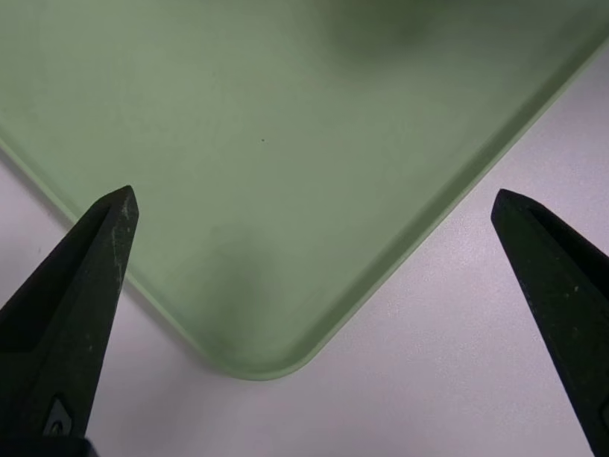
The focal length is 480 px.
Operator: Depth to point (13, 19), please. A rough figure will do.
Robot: About 22 centimetres
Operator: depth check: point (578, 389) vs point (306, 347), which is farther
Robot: Point (306, 347)
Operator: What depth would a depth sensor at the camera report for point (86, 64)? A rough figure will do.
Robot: About 22 centimetres
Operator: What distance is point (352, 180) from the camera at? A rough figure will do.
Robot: About 24 centimetres
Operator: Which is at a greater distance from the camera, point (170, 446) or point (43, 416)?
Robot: Point (170, 446)
